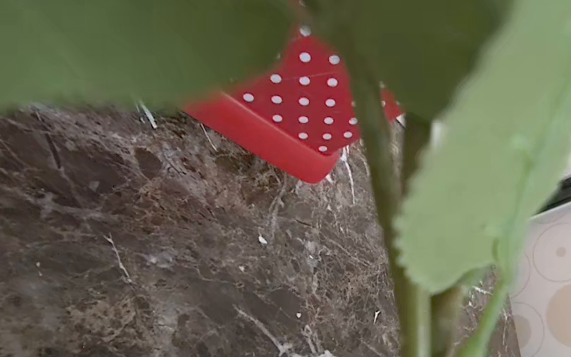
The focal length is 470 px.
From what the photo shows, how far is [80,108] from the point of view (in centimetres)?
29.9

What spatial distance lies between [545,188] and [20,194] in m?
0.24

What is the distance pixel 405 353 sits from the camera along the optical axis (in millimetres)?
66

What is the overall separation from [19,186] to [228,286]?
0.12 metres

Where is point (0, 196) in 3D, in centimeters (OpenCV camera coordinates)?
(-11.8, 1.1, 25.1)

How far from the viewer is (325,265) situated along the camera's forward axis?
1.295 feet

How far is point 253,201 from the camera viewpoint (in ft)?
1.20

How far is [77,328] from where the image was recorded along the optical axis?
245 millimetres

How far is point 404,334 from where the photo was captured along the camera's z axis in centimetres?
6.6

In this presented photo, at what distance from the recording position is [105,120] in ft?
1.01

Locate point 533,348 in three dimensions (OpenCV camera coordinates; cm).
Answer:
(42.0, 26.8, 70.9)

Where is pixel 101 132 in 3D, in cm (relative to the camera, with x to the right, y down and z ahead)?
(-9.3, -1.9, 30.3)

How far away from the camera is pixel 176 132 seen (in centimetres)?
34.1

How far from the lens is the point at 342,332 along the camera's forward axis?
1.229 ft

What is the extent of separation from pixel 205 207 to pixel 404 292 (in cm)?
27.2
